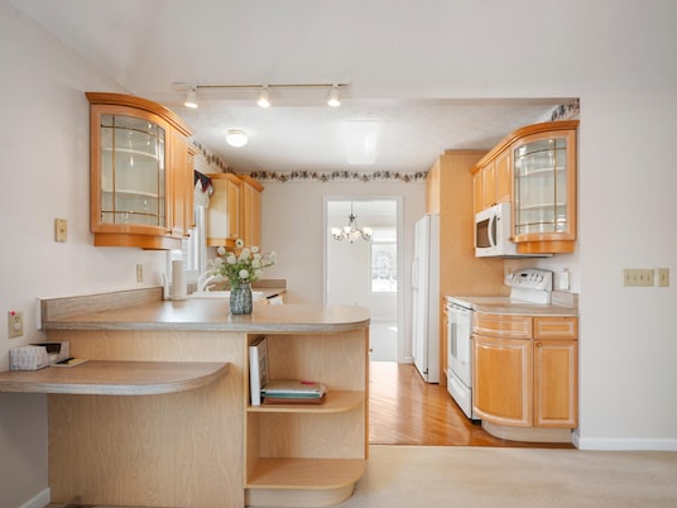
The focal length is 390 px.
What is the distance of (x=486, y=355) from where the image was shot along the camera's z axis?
276 cm

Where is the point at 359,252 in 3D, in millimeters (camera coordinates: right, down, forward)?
(506, -41, 9183)

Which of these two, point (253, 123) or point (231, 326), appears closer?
point (231, 326)

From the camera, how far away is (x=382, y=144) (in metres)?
4.04

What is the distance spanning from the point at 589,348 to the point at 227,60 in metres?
2.98

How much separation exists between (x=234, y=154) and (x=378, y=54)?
8.33 feet

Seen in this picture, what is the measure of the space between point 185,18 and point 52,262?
1548mm

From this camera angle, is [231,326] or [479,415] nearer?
[231,326]

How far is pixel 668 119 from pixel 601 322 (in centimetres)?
141

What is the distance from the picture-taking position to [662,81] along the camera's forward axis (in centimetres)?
244

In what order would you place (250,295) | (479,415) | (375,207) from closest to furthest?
(250,295) < (479,415) < (375,207)

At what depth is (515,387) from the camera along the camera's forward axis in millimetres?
2600

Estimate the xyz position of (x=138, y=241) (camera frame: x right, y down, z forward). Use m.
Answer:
(-1.20, -0.07, 2.44)

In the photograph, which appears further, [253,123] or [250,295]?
[253,123]

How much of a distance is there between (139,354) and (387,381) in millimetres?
2747

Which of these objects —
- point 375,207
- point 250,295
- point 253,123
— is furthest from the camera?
point 375,207

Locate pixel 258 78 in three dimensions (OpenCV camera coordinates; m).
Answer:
(-0.51, -1.12, 2.57)

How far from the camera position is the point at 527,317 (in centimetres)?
258

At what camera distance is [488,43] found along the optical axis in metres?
2.35

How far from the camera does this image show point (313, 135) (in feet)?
12.5

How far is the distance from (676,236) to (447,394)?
222cm

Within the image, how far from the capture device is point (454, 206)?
4.11 metres

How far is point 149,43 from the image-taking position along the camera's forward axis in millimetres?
2458
